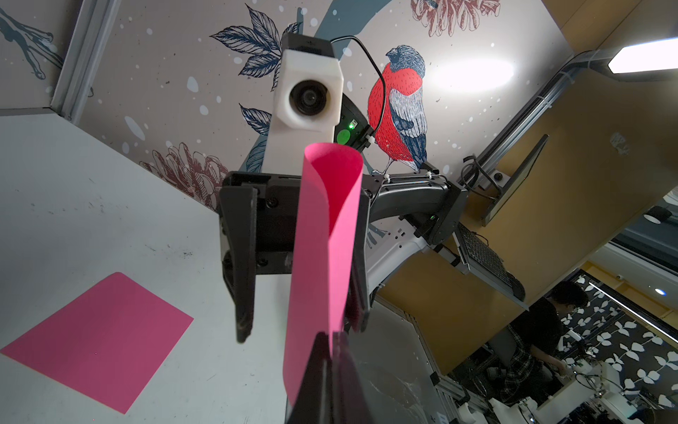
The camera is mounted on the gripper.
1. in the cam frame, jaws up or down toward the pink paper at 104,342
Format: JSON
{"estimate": "down"}
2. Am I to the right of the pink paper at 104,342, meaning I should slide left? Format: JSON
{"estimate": true}
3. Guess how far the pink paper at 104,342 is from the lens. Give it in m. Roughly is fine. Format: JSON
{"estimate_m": 0.32}
